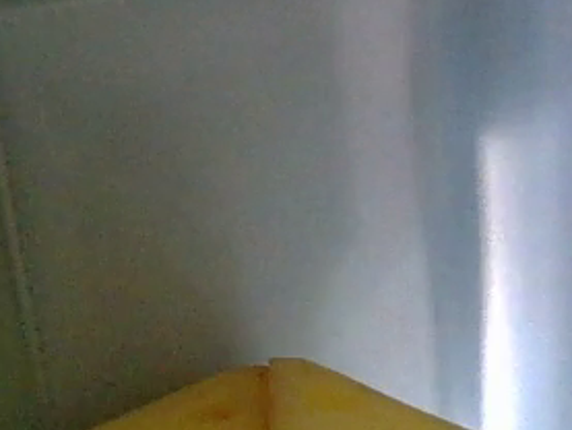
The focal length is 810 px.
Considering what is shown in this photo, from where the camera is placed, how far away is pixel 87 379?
10.2 cm

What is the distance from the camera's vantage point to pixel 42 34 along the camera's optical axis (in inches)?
3.40

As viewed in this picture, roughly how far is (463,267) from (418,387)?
2.0 centimetres

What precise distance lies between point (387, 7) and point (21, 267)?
58 mm

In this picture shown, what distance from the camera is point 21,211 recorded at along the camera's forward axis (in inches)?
3.60

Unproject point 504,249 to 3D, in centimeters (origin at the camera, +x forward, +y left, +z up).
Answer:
(13.2, -3.5, -0.5)

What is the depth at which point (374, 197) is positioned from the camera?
0.378ft

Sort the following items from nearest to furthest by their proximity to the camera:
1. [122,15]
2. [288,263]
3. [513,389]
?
1. [122,15]
2. [288,263]
3. [513,389]

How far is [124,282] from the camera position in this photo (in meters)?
0.100

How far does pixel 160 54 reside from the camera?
93 millimetres

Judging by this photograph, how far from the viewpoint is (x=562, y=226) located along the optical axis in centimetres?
13.8

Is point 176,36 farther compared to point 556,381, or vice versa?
point 556,381

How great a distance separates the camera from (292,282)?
11.2 centimetres

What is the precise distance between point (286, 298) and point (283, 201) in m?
0.014

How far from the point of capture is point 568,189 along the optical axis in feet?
0.446

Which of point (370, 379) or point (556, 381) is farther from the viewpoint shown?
point (556, 381)

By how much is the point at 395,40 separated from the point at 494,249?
40mm

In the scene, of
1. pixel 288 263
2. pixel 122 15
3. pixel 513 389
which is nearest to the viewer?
pixel 122 15

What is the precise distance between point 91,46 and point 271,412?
1.73 inches

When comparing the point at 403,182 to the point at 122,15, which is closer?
the point at 122,15

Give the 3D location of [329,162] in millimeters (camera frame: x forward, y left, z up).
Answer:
(110, -6, 7)

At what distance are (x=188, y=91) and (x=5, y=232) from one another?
27 millimetres

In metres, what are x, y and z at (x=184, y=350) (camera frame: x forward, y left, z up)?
(0.107, 0.013, -0.017)
